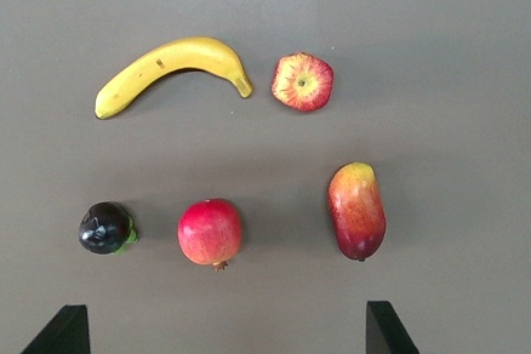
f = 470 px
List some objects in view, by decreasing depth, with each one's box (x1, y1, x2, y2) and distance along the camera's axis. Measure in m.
red apple: [329, 162, 387, 261], 0.552 m
red apple: [177, 199, 241, 270], 0.551 m
yellow banana: [95, 36, 252, 119], 0.537 m
red apple: [272, 52, 333, 112], 0.517 m

